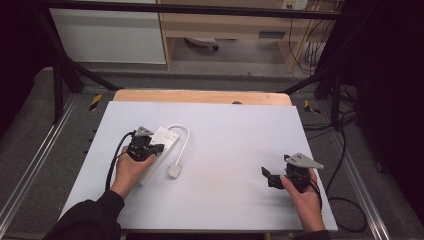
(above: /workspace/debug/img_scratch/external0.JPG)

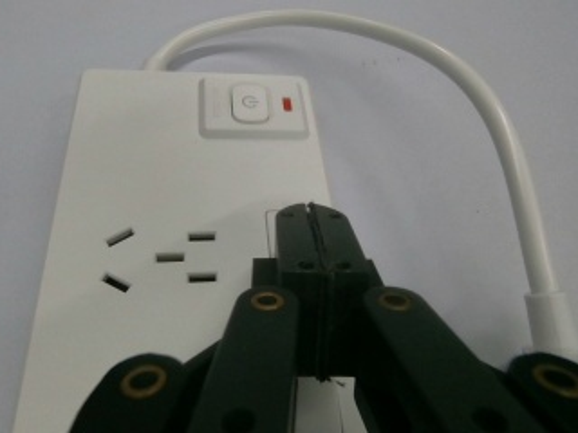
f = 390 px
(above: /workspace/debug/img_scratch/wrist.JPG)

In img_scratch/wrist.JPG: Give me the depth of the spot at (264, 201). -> Approx. 123 mm.
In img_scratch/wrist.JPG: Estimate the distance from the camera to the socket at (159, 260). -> Approx. 108 mm.
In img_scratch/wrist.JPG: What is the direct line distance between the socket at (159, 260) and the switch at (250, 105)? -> Approx. 64 mm.
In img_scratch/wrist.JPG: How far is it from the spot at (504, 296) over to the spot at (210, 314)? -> Approx. 111 mm.
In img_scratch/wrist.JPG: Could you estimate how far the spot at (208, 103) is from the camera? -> Approx. 135 mm.
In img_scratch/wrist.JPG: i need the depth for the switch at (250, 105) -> Approx. 138 mm.
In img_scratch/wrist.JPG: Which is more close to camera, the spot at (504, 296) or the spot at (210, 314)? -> The spot at (210, 314).
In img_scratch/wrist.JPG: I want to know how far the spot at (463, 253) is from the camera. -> Approx. 156 mm.
